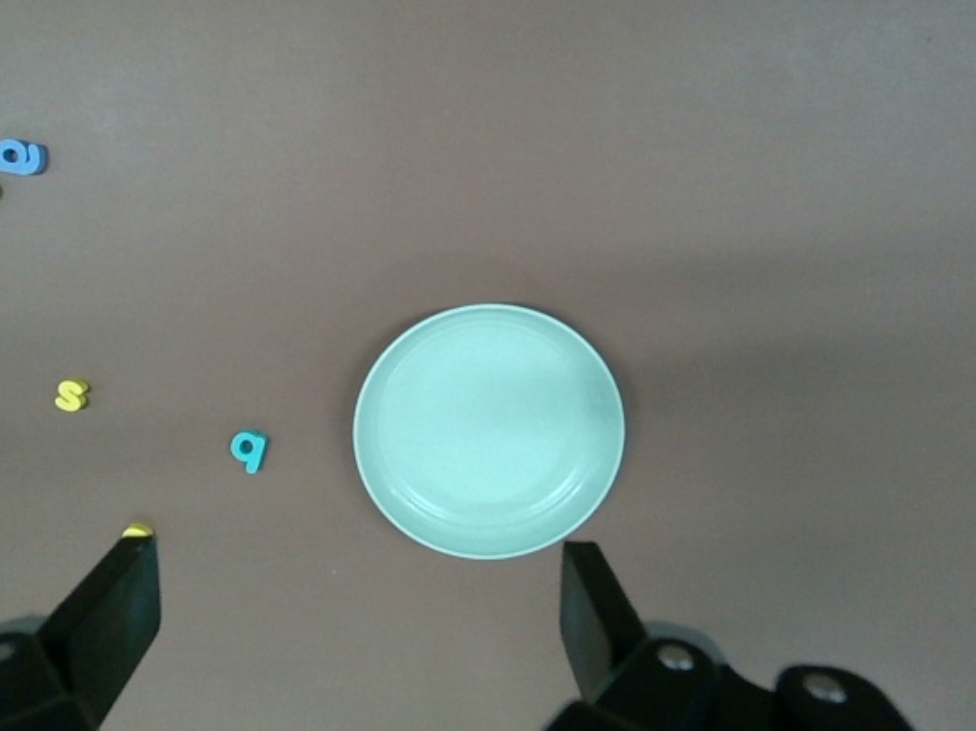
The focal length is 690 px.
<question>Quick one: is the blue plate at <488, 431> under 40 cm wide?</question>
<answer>yes</answer>
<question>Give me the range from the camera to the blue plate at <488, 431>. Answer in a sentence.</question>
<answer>The blue plate at <488, 431> appears at a camera distance of 52.7 cm.</answer>
